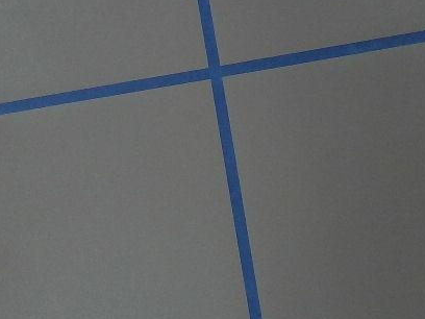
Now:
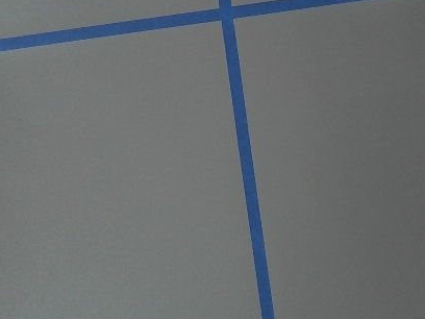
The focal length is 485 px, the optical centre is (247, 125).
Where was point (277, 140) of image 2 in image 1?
[268, 191]
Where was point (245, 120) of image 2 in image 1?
[236, 173]
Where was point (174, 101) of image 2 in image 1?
[168, 157]
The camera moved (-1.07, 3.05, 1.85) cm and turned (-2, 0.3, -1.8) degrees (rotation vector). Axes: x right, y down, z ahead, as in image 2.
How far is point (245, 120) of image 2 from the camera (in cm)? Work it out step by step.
Same point in image 1: (236, 173)
Lens distortion: small
Corrected for the turn = (236, 173) rotated by (2, -0.3, 1.8) degrees = (232, 156)
Disparity in y = 156 - 120 = 36 px
Pixels from centre = 156 - 125 = 31 px
Depth = (focal length * move down - pixels from centre * move ahead) / disparity = (485 * 3.05 - 31 * 1.85) / 36 = (1479.25 - 57.35) / 36 = 1421.9 / 36 = 39.5 cm
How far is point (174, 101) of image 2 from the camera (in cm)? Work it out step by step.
Same point in image 1: (168, 157)
Lens distortion: small
Corrected for the turn = (168, 157) rotated by (2, -0.3, 1.8) degrees = (165, 138)
Disparity in y = 138 - 101 = 37 px
Pixels from centre = 138 - 125 = 13 px
Depth = (focal length * move down - pixels from centre * move ahead) / disparity = (485 * 3.05 - 13 * 1.85) / 37 = (1479.25 - 24.05) / 37 = 1455.2 / 37 = 39.3 cm
